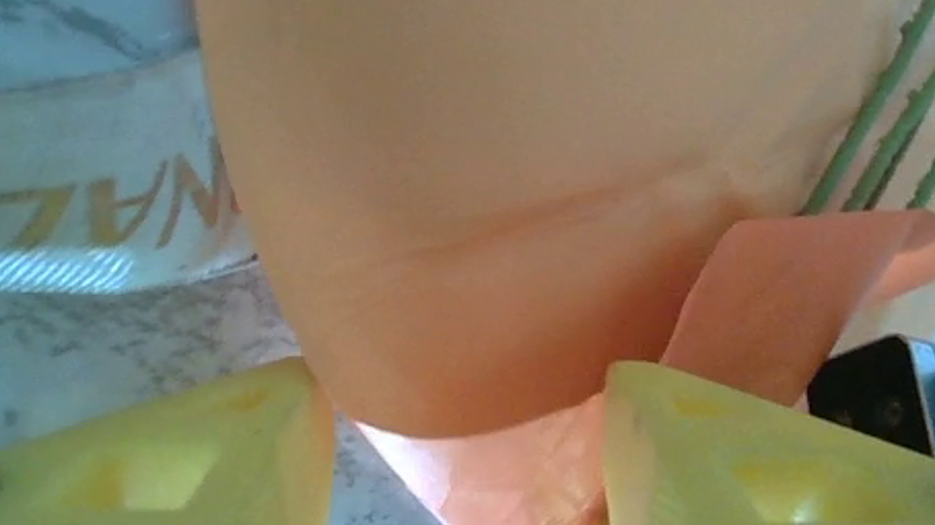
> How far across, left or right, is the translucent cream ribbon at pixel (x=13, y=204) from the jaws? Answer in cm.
left by 4.1 centimetres
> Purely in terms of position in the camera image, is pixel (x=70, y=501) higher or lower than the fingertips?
lower
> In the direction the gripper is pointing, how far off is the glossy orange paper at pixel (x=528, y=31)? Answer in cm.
~4.3 centimetres
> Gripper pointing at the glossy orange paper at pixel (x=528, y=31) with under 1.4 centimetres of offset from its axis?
no
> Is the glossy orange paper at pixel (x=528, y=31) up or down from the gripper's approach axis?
up
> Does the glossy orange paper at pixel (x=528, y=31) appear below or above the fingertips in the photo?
above
